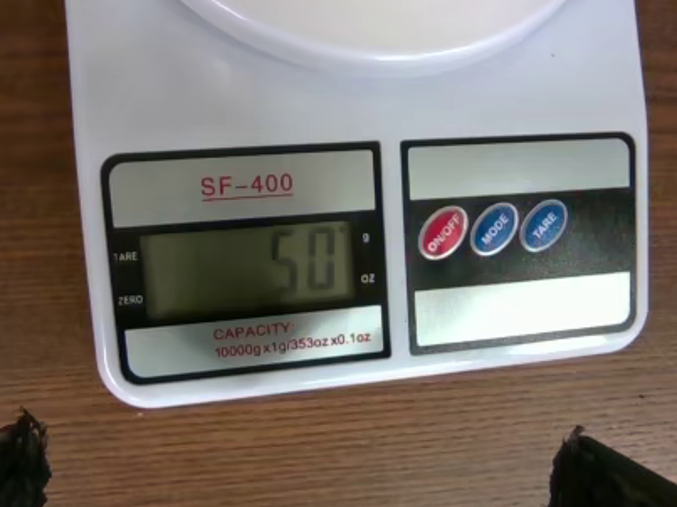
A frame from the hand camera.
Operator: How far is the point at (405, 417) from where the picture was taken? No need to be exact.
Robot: About 0.16 m
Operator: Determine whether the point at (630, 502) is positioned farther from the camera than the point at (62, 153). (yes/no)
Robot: No
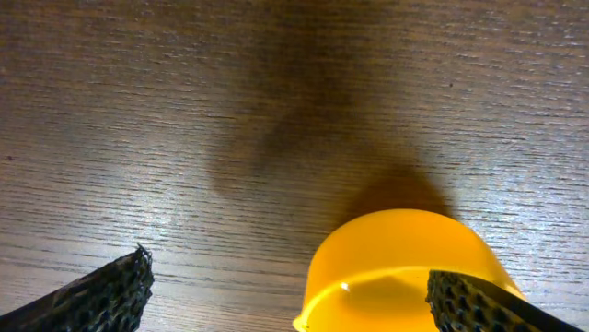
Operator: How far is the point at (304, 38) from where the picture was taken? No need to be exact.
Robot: About 0.09 m
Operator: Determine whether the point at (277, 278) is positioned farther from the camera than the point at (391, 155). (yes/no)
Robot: Yes
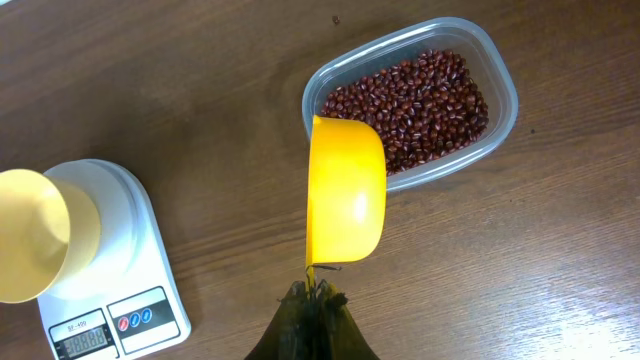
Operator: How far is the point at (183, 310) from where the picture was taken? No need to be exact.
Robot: About 0.34 m
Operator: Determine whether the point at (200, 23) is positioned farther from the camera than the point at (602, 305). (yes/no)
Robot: Yes
